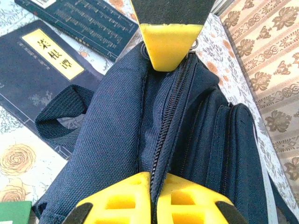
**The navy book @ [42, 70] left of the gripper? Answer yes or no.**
Yes.

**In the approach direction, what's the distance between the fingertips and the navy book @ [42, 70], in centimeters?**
Approximately 19.2 centimeters.

